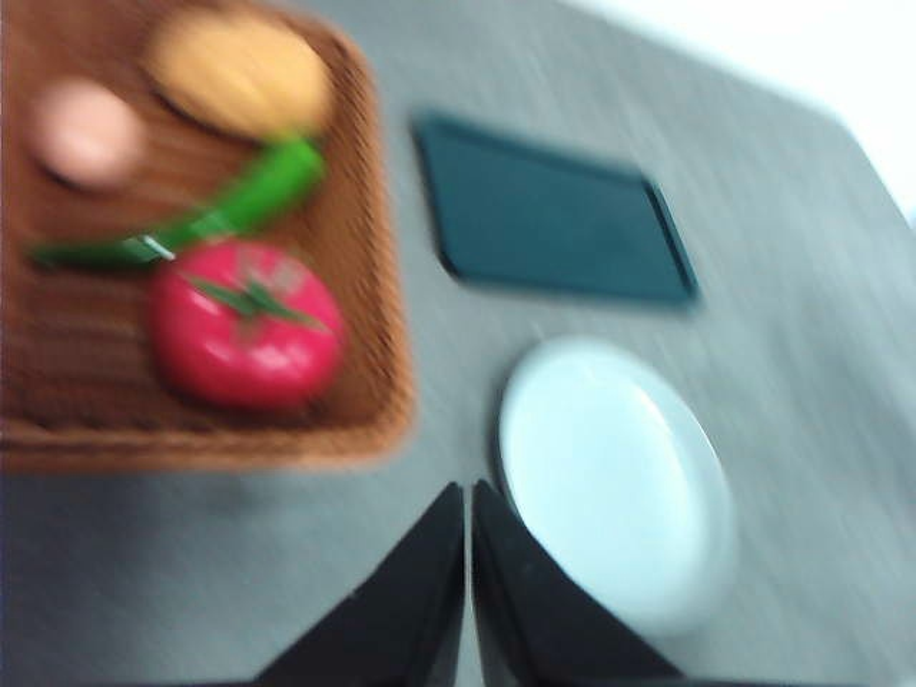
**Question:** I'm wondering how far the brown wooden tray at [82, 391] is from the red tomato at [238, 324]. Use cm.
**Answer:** approx. 8.4 cm

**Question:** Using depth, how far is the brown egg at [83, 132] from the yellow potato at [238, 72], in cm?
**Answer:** approx. 8.5 cm

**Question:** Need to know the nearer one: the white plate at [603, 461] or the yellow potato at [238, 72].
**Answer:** the yellow potato

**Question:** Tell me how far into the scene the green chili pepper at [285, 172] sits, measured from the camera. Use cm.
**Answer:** approx. 36.2 cm

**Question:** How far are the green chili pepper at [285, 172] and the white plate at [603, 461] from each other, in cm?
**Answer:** approx. 27.0 cm

